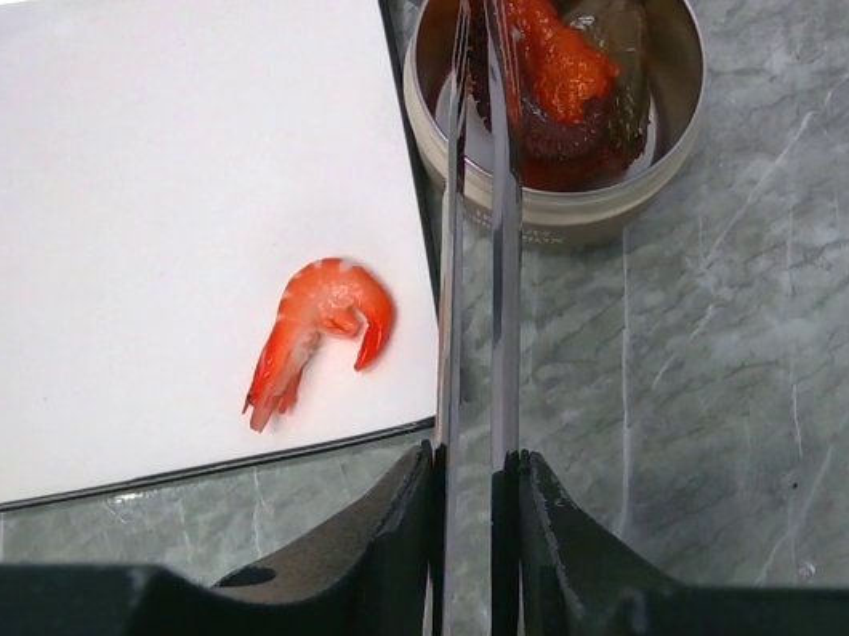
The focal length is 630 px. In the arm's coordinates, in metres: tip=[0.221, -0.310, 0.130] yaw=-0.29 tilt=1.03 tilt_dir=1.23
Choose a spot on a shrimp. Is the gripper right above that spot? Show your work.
Shrimp: pixel (325, 300)
Where the gripper would land: (467, 471)
Gap right in the picture ~ -0.059 m
Gap up in the picture ~ 0.066 m
Picture right, in the arm's axes = (cos(yaw), sin(yaw)) = (cos(-0.29), sin(-0.29)) = (0.958, -0.286)
Picture up, in the arm's axes = (-sin(yaw), cos(yaw)) = (0.286, 0.958)
Move = gap right * picture right + gap up * picture up = -0.059 * (0.958, -0.286) + 0.066 * (0.286, 0.958) = (-0.038, 0.080) m
Target = tip + move = (0.221, -0.310) + (-0.038, 0.080) = (0.183, -0.230) m
Distance to move = sqrt((-0.038)**2 + 0.080**2) = 0.089 m
Lined up (within 0.02 m)? 0.089 >= 0.02, so no
